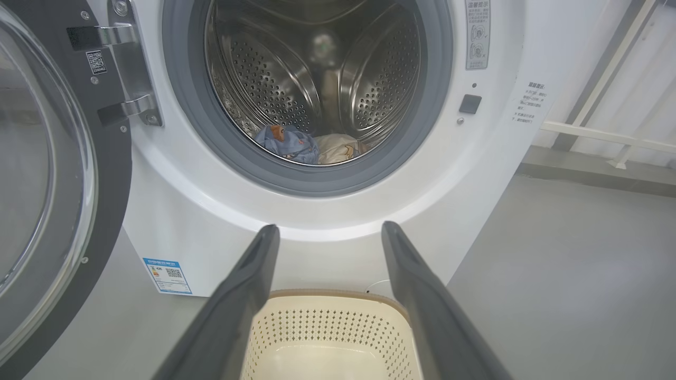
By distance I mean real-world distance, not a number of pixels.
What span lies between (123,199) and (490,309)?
689 millimetres

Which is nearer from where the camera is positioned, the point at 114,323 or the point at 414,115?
the point at 414,115

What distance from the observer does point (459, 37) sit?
10.50 inches

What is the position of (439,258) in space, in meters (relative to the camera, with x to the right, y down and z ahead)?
(0.170, 0.126, 0.437)

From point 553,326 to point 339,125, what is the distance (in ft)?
2.158

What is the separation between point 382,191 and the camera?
1.243 feet

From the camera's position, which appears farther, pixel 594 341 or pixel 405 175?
pixel 594 341

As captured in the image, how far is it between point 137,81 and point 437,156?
37.3 centimetres

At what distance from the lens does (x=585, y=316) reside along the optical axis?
56.1cm

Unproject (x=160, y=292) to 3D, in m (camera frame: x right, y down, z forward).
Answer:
(-0.353, 0.212, 0.495)

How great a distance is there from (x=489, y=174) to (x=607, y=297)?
0.617 m

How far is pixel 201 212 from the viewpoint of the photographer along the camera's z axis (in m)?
0.374

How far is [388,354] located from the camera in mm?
446

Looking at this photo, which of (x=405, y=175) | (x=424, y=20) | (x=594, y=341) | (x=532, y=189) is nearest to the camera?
(x=424, y=20)

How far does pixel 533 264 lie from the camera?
681 millimetres

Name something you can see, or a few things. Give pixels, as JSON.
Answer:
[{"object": "washing machine door", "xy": [47, 173]}]

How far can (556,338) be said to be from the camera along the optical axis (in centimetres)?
51.3

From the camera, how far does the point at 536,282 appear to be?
0.631 m
